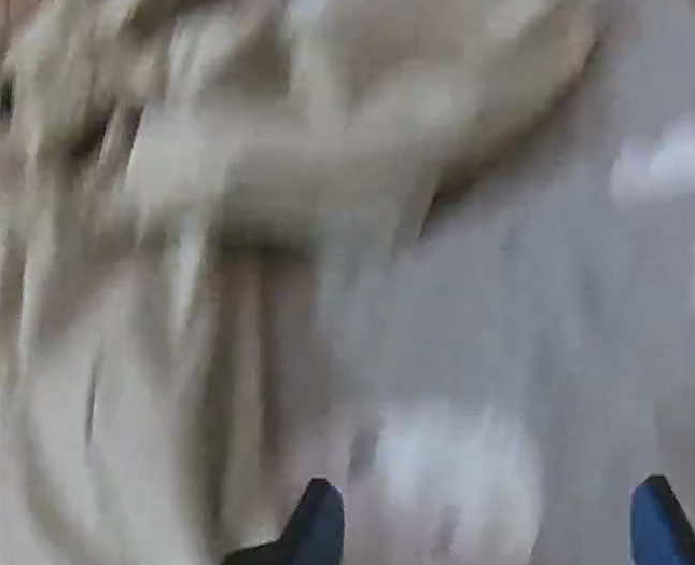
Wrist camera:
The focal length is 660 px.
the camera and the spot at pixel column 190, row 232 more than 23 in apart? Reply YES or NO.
NO

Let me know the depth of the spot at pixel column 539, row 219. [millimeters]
296 mm

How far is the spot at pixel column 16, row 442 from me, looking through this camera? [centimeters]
28.0 cm

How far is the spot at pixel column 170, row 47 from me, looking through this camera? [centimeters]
40.8 cm

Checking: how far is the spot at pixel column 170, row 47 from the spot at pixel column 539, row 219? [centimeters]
26.6 cm

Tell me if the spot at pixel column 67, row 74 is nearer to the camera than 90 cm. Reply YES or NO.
YES

